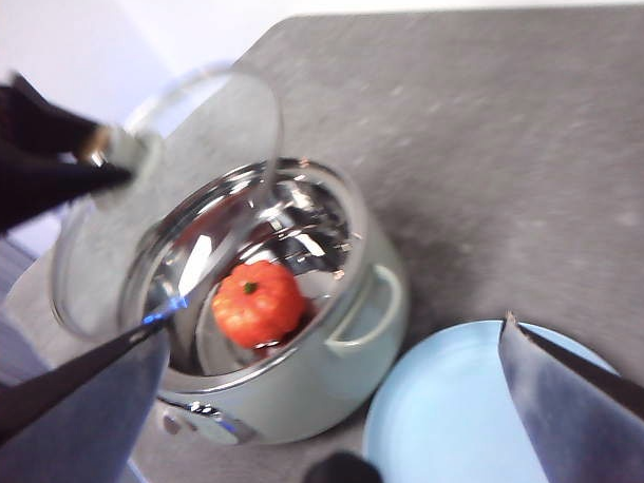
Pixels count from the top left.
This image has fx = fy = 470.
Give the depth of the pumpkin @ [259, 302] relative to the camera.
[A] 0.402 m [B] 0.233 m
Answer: [A] 0.402 m
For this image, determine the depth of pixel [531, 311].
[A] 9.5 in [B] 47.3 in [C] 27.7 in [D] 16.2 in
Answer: [D] 16.2 in
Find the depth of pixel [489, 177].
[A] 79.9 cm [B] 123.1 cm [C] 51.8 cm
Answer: [C] 51.8 cm
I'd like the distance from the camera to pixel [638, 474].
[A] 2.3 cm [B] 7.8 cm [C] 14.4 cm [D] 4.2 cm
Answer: [B] 7.8 cm
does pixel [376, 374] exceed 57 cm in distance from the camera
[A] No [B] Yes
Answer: [A] No
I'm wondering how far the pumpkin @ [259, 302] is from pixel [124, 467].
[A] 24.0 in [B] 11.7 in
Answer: [B] 11.7 in
